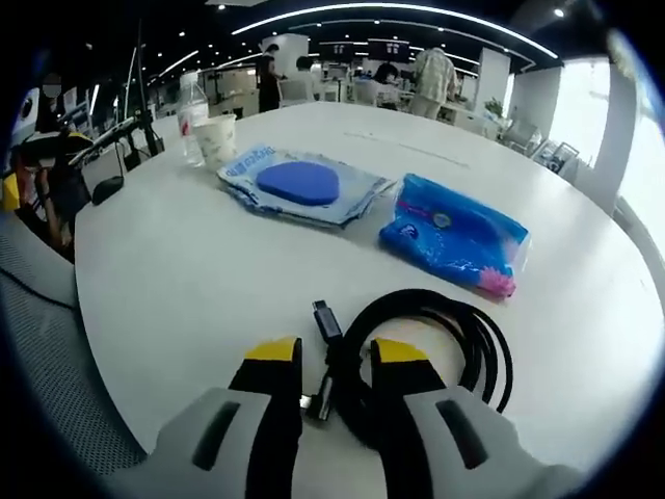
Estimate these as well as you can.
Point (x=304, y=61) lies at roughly 2129 mm from the camera.
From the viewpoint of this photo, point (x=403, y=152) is 383 mm away.
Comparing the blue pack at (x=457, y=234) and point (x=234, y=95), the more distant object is point (x=234, y=95).
